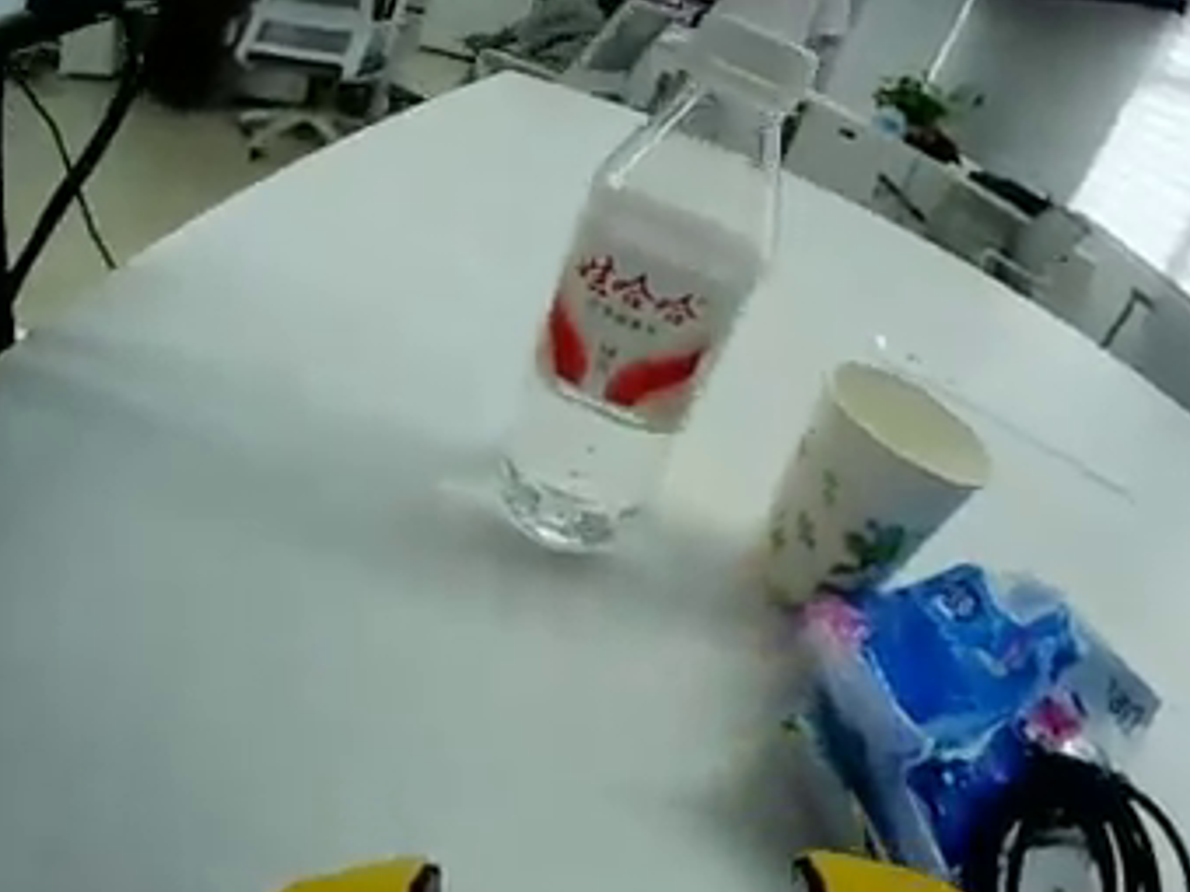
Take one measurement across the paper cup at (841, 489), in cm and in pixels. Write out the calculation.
True size ~ 5.7 cm
Edge pixels: (787, 464), (934, 532)
Apparent size = sqrt((934 - 787)**2 + (532 - 464)**2) = 162 px
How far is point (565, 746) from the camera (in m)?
0.204
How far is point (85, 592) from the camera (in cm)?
17.7
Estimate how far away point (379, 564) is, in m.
0.226
